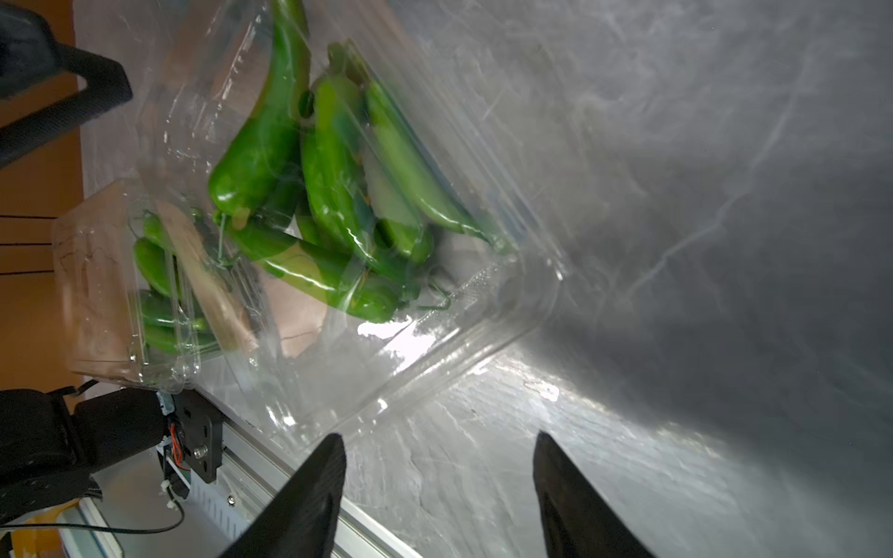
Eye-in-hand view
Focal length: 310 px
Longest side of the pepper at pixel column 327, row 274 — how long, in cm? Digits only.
9.5
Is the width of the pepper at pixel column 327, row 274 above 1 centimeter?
yes
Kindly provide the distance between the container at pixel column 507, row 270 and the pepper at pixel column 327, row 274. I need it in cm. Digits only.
8.7
